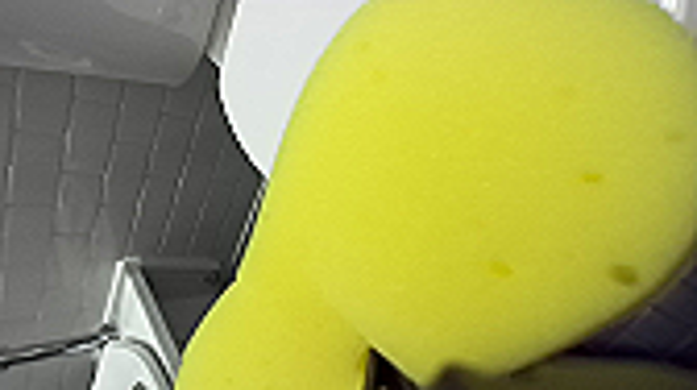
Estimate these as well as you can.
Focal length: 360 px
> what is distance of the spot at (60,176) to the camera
71.6 centimetres
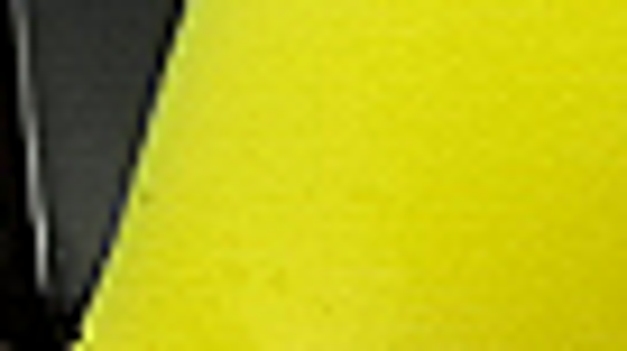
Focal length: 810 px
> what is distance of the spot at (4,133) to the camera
41.2 centimetres
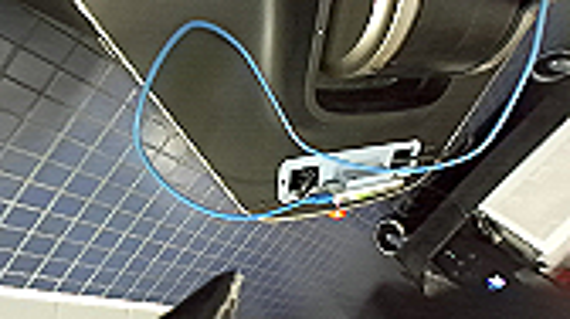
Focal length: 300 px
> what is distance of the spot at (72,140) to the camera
48.1 centimetres
